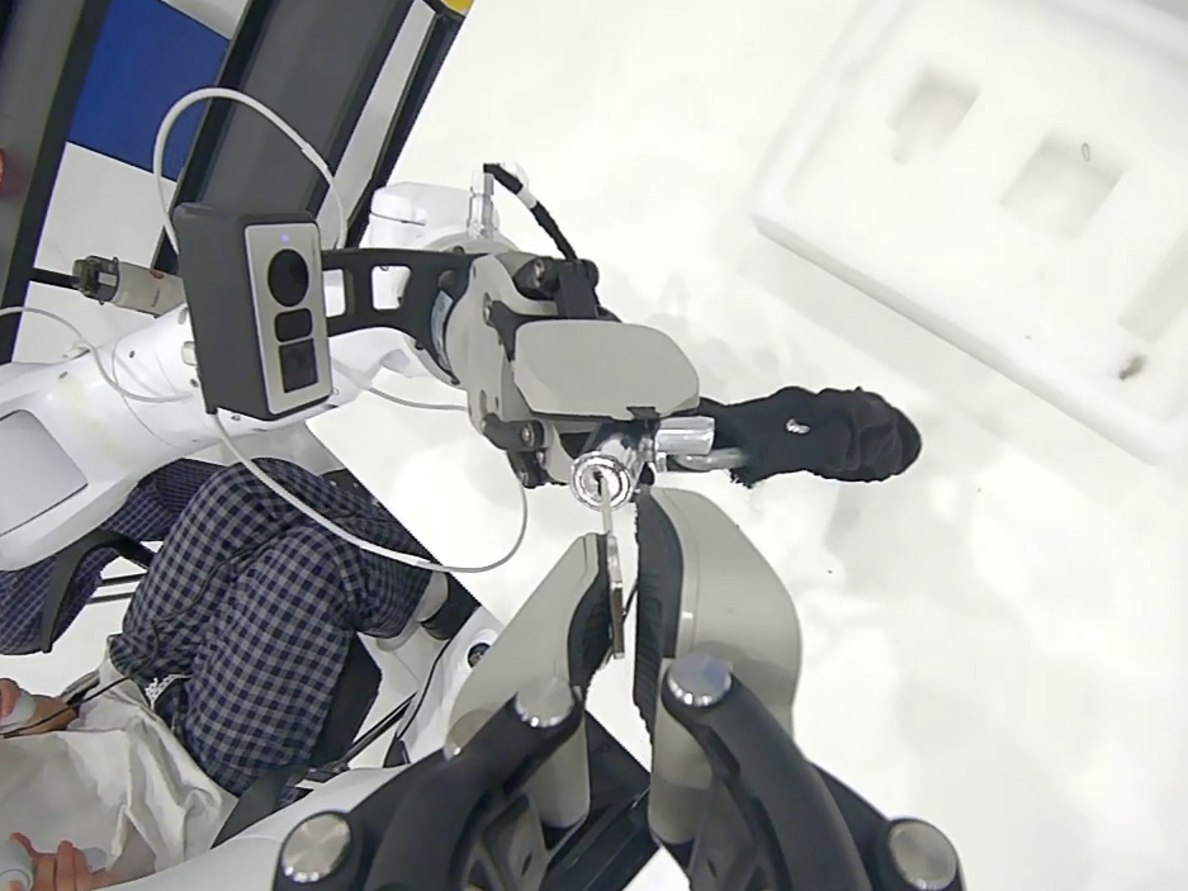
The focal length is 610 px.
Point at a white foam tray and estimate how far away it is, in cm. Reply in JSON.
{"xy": [1066, 183], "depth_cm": 33.7}
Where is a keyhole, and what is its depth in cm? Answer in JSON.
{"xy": [597, 475], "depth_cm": 17.1}
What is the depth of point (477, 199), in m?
0.282
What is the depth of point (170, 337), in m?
0.327
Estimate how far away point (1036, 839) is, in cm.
39.8
